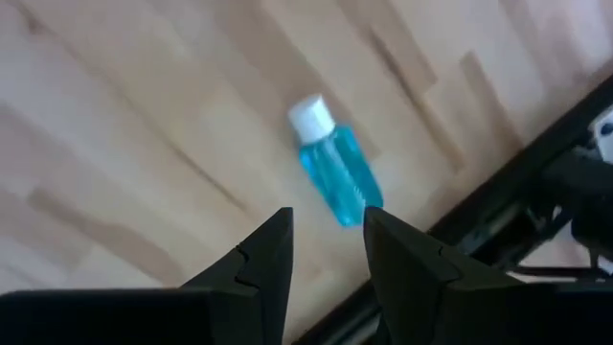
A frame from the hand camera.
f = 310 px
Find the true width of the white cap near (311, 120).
That'd be about 2.2cm.
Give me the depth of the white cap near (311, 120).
Estimated at 17.8cm.
